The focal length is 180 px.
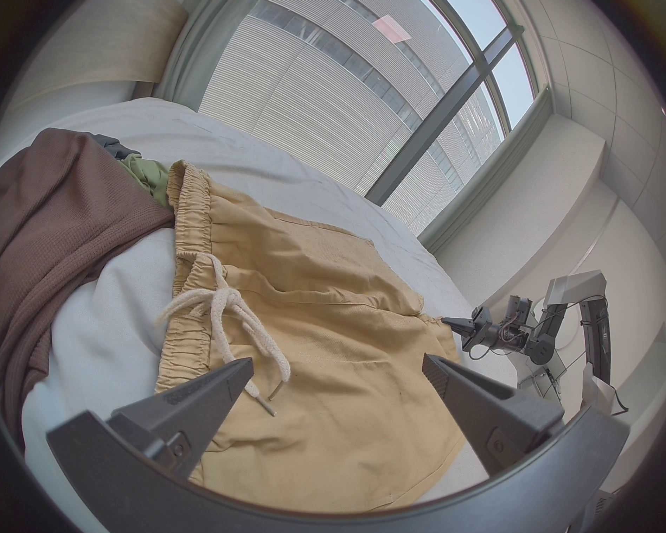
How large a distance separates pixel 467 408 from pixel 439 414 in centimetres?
24.1

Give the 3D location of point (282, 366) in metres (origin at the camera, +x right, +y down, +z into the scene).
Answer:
(-0.035, 0.069, 0.113)

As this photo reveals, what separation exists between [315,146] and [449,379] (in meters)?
1.24

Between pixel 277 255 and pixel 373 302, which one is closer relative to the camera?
pixel 277 255

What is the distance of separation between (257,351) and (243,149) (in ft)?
2.00

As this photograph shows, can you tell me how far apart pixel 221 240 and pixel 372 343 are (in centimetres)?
20.3

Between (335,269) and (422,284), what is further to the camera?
(422,284)

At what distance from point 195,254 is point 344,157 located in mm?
1253

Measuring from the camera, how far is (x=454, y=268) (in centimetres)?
170.3

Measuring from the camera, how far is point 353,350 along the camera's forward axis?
19.4 cm

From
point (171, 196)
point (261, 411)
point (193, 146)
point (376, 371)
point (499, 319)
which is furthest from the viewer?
point (499, 319)

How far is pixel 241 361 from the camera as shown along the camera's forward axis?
0.271 ft

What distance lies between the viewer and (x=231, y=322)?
0.12 m

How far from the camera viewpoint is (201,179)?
0.497 feet

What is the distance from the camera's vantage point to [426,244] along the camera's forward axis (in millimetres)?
1666

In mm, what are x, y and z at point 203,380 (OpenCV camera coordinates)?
(-53, 46, 56)

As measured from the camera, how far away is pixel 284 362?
11.4 centimetres

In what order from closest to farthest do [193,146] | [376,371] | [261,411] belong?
[261,411] → [376,371] → [193,146]

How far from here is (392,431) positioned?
14.7 centimetres

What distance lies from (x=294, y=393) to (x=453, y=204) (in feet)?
6.16

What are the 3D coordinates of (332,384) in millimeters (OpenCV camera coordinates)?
(-1, 109, 149)

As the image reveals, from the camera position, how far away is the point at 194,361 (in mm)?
86

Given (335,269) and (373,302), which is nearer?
(335,269)
